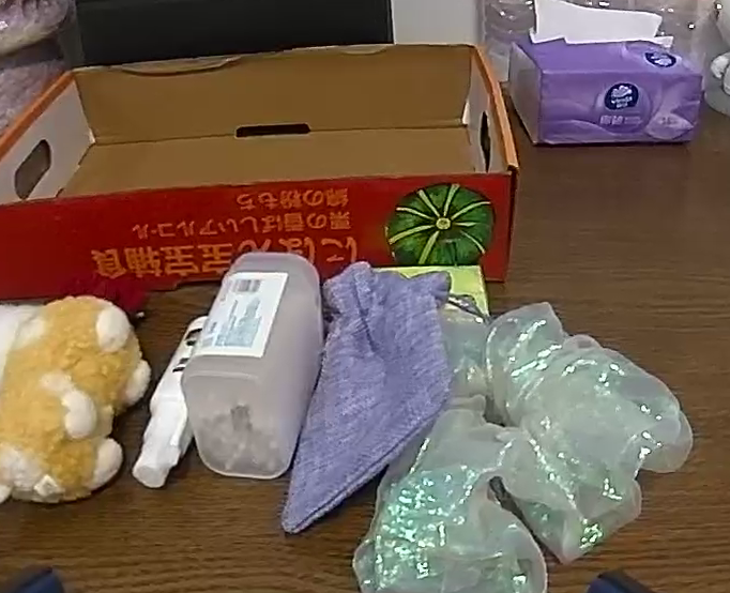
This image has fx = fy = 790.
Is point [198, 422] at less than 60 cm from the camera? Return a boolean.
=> true
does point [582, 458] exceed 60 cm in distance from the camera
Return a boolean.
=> false
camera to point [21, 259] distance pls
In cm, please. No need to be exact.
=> 45 cm
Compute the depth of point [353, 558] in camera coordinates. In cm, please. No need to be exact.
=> 29 cm
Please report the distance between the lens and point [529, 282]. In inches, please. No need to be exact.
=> 18 in
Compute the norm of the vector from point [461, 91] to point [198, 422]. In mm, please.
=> 389 mm
